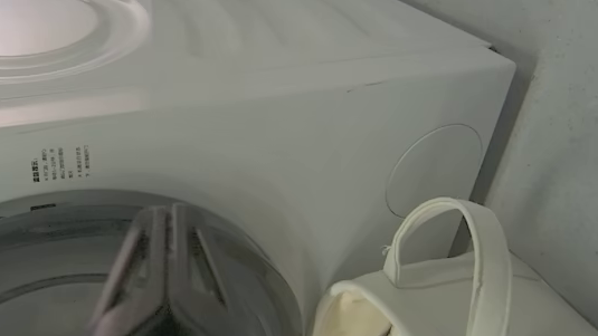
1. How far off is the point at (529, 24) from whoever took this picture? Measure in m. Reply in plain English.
The point at (529, 24) sits 0.604 m from the camera.
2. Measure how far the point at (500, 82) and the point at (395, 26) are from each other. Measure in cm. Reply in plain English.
The segment joining the point at (500, 82) and the point at (395, 26) has a length of 12.1 cm.
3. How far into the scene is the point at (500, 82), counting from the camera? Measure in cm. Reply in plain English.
The depth of the point at (500, 82) is 59.4 cm.
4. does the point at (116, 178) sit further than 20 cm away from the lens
Yep.
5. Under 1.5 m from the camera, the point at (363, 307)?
Yep.
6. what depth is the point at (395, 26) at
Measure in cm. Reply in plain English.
The estimated depth of the point at (395, 26) from the camera is 63.4 cm.
